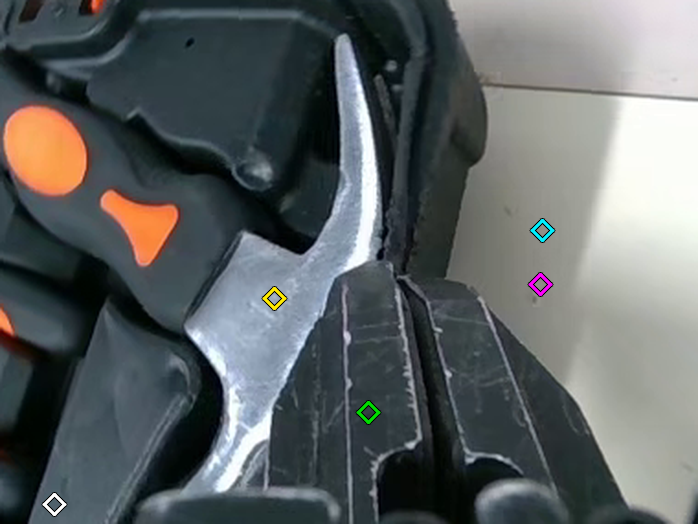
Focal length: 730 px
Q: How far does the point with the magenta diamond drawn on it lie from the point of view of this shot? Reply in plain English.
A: From where the picture was taken, the point with the magenta diamond drawn on it is about 0.138 m away.
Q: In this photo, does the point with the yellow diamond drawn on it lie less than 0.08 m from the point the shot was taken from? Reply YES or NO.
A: NO
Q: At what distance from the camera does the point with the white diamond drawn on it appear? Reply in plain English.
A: Looking through the camera, the point with the white diamond drawn on it is about 0.143 m away.
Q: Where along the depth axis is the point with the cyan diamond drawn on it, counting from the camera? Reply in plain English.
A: By my estimate, the point with the cyan diamond drawn on it is 0.142 m from the camera.
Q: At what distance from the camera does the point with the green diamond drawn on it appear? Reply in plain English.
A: The point with the green diamond drawn on it appears at a camera distance of 0.064 m.
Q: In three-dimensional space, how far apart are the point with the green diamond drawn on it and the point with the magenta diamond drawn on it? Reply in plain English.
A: The point with the green diamond drawn on it and the point with the magenta diamond drawn on it are 0.082 m apart.
